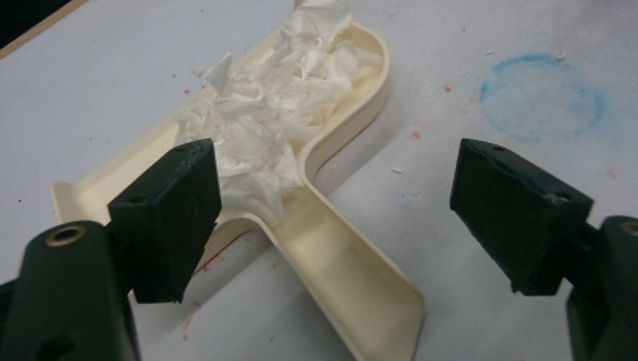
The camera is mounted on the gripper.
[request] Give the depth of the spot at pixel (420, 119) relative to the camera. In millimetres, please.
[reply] 149 millimetres
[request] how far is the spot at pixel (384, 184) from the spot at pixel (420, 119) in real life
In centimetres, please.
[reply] 3.7 centimetres
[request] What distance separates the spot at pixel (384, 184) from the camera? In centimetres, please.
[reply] 13.8 centimetres
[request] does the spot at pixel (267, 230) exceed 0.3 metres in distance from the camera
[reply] no
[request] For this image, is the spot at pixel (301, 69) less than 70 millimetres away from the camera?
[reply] no
